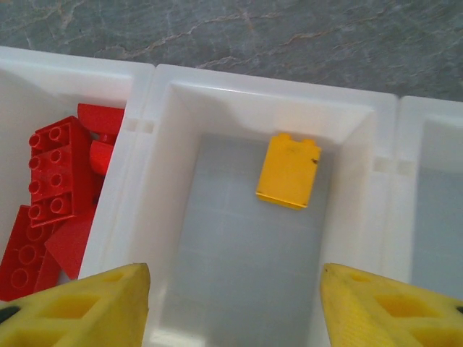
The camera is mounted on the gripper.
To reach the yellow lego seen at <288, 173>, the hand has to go right.
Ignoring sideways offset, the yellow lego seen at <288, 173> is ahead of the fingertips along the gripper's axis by 0.09 metres.
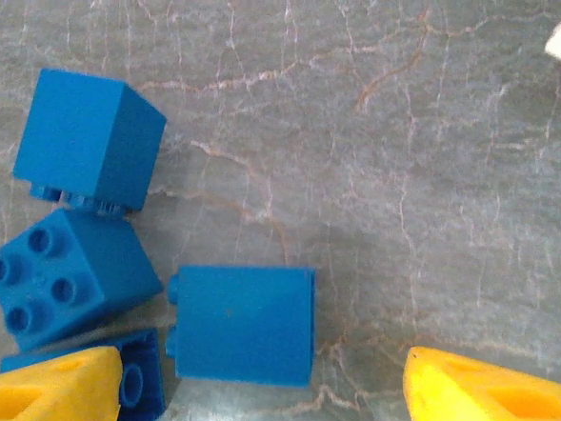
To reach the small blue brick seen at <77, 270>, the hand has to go left.
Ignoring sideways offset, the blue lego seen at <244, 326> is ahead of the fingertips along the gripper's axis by 0.01 metres.
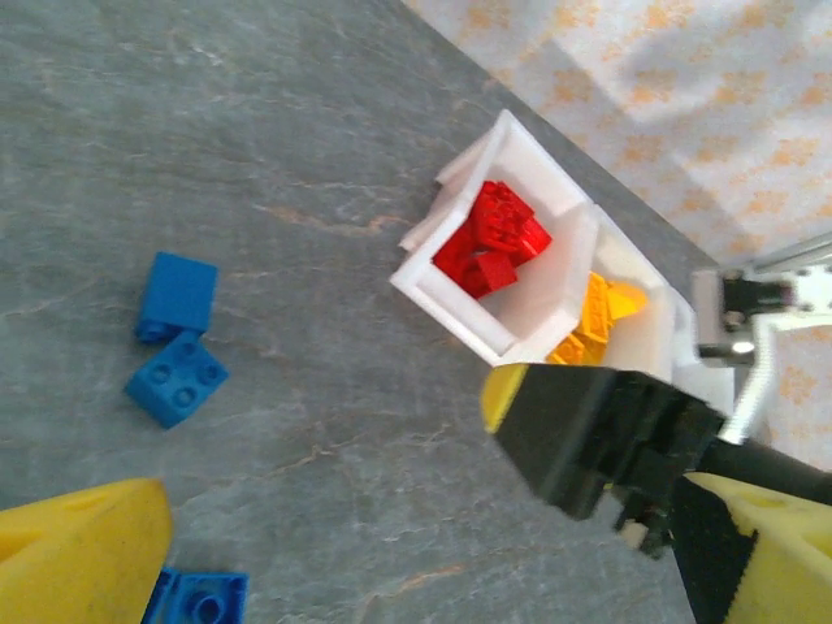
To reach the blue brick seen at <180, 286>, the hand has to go left.
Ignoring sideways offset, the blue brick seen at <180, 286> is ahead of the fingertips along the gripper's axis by 0.18 metres.
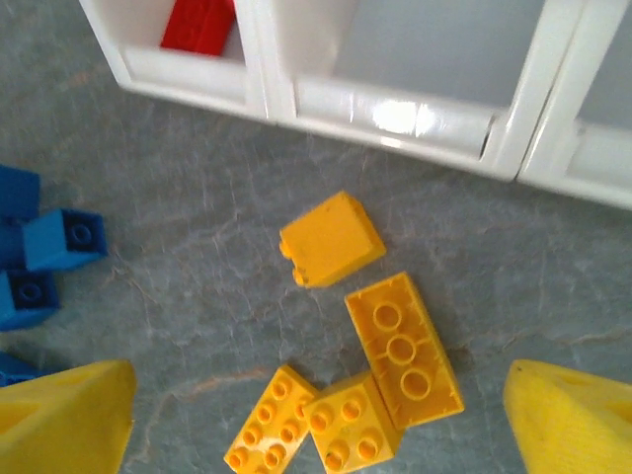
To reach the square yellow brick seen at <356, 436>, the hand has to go right.
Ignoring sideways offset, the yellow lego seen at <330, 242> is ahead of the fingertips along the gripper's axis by 0.09 metres.
